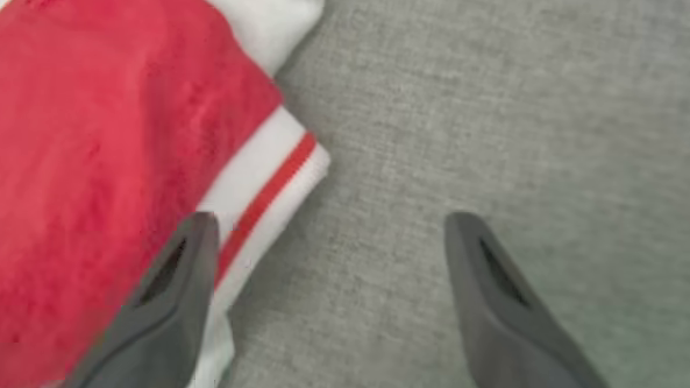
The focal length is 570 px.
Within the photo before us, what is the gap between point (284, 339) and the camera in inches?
4.85

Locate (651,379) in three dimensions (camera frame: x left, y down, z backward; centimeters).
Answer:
(-5.7, 3.5, -10.7)

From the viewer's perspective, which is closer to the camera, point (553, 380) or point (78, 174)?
point (553, 380)

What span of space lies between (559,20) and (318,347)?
8.5cm

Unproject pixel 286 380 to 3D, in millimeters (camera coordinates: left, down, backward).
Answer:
(13, 40, -122)

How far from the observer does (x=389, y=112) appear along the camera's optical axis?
0.124 m

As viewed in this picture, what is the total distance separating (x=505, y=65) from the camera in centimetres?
12.0

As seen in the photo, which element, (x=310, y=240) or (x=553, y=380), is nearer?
(x=553, y=380)

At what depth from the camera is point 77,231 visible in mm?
107

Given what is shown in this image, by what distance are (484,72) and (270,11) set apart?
0.048 metres

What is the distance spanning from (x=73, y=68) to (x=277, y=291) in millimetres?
65

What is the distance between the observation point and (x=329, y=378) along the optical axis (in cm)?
12.0

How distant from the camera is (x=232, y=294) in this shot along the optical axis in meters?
0.118

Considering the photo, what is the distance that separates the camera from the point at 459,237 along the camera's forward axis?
0.322 feet

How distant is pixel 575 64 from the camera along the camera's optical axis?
0.117 metres

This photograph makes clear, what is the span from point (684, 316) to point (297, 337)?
0.248 feet

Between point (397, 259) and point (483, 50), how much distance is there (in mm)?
48

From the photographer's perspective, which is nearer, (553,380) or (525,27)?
(553,380)

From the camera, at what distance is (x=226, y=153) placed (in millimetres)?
114

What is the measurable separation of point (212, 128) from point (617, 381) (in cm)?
9.2

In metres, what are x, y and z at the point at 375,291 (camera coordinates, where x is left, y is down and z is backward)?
(-0.006, 0.020, -0.120)
